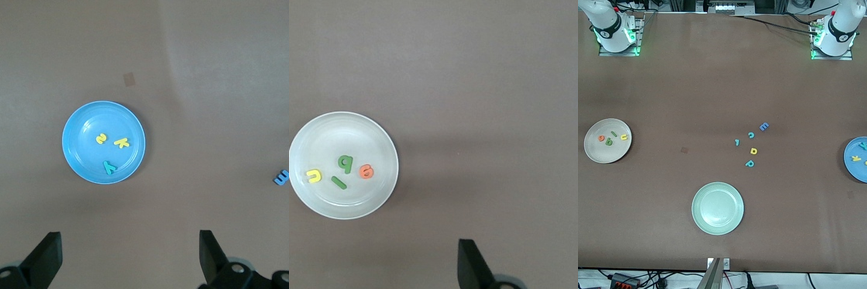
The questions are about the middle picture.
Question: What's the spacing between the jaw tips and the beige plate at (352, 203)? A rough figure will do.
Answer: 16in.

